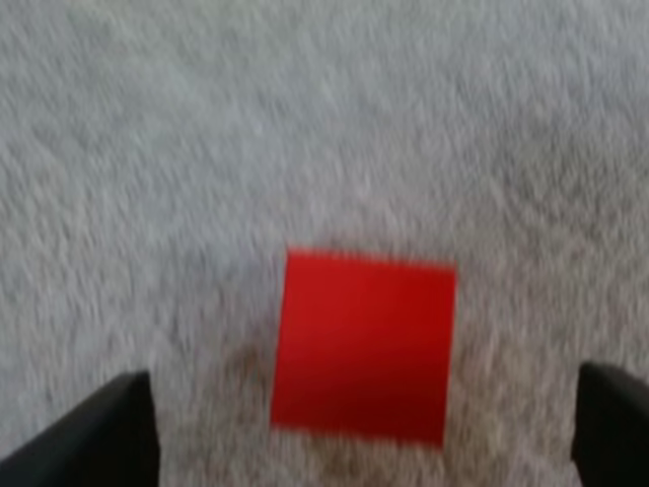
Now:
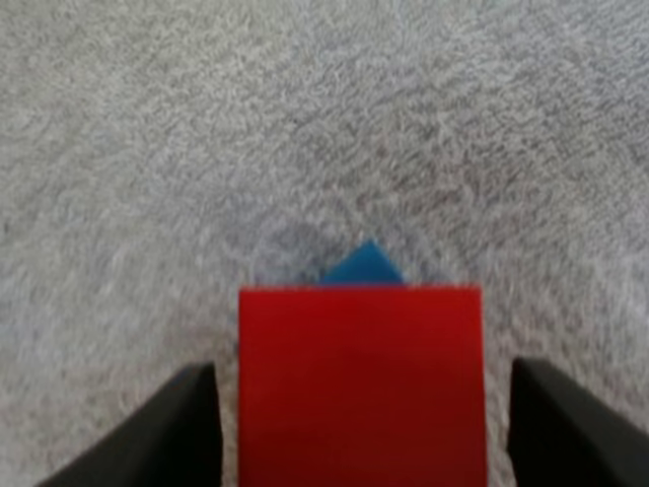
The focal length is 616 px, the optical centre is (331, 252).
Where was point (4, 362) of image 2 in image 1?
out of view
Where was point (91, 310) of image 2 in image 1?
out of view
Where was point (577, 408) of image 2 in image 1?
on the gripper
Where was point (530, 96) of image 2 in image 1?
out of view
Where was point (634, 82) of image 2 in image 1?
out of view
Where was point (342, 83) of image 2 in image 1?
out of view
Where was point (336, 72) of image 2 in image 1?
out of view
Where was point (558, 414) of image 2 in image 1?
on the gripper
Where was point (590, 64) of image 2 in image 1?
out of view
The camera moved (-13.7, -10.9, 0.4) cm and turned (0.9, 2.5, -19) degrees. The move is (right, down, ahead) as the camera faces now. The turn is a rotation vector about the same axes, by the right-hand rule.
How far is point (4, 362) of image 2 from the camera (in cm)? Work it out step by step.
Same point in image 1: out of view, so can't triangulate
Estimated depth ~ 17.6 cm
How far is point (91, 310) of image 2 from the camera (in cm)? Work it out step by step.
Same point in image 1: out of view, so can't triangulate
Estimated depth ~ 17.8 cm
